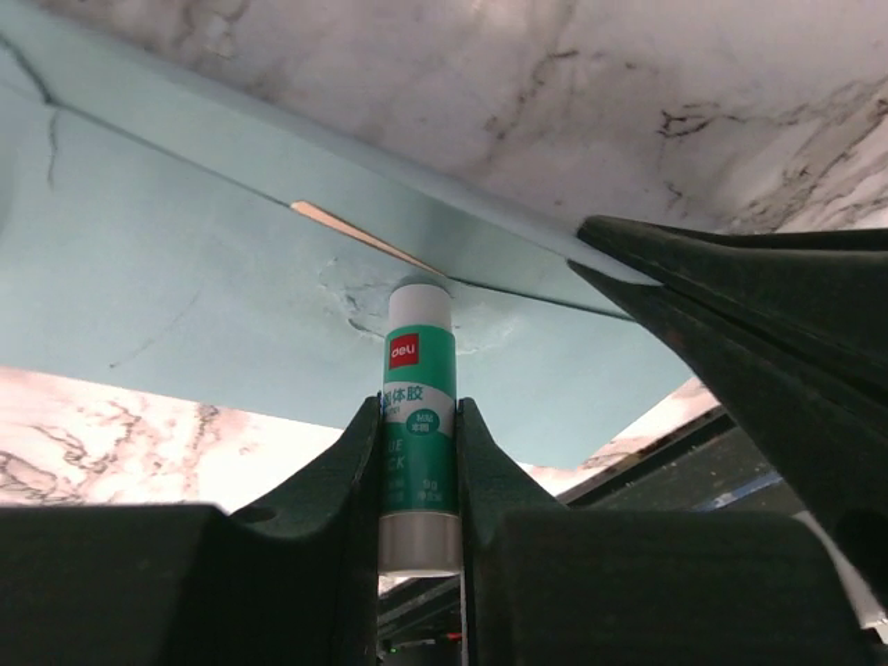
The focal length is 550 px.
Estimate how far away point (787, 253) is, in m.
0.078
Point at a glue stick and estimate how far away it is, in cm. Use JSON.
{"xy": [421, 519], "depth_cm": 11.6}
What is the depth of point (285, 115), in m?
0.115
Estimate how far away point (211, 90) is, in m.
0.110
